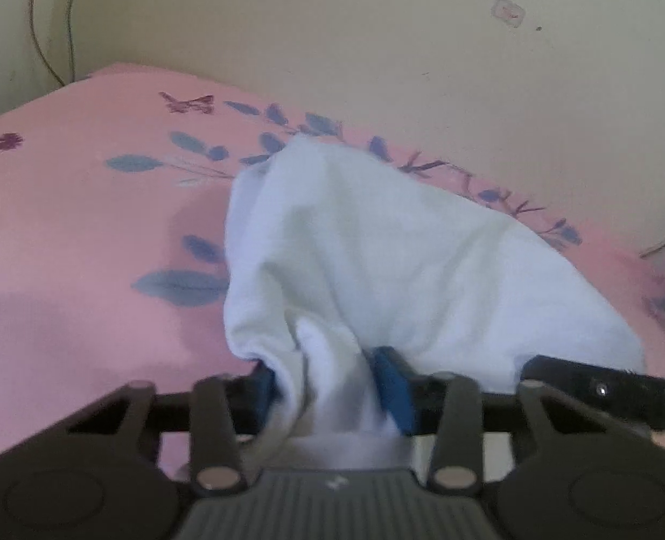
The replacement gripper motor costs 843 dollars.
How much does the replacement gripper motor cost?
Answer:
843 dollars
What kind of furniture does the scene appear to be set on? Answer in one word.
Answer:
Bed
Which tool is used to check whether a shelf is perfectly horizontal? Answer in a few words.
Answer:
A spirit level
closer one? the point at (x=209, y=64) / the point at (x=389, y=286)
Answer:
the point at (x=389, y=286)
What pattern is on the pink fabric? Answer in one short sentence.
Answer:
It has a print of blue-grey leaves and dark branches.
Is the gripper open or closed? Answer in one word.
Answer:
Open
